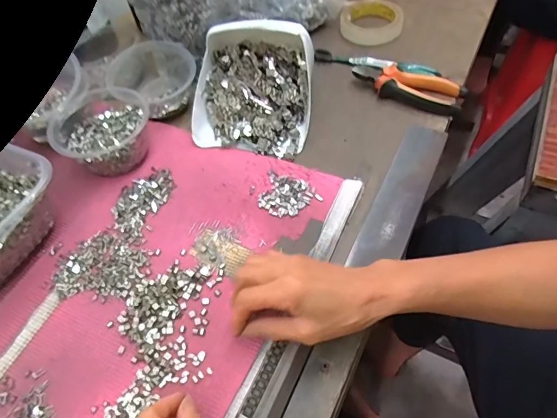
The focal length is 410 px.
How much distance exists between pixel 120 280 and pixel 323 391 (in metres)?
0.228

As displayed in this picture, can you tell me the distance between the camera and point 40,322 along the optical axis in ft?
1.337

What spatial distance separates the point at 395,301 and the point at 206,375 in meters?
0.176

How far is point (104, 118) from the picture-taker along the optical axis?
52.7cm

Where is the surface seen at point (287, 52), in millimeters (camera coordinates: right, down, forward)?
(13, -220, 581)

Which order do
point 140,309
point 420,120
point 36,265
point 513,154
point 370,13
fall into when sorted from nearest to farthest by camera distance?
point 140,309
point 36,265
point 420,120
point 370,13
point 513,154

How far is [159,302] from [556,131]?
0.549 m

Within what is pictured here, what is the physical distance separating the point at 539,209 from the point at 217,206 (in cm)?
42.9

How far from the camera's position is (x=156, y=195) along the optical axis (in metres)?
0.485

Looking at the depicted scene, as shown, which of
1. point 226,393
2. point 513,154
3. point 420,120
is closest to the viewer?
point 226,393

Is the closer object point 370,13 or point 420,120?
point 420,120

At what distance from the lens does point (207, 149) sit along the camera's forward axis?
1.730ft

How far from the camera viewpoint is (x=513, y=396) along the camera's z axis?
494mm

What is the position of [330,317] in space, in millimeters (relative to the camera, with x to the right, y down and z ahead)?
(40, 85, 320)

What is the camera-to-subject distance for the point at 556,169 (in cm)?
51.9

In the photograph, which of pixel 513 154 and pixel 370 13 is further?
pixel 513 154

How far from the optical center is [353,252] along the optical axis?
1.409 feet

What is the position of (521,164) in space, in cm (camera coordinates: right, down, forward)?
(49.9, -9.1, 84.7)

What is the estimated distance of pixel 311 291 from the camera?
32.0cm

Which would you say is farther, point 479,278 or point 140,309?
point 140,309

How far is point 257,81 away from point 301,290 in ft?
1.026

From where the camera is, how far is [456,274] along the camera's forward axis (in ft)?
1.107

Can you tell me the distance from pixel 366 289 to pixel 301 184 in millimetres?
178
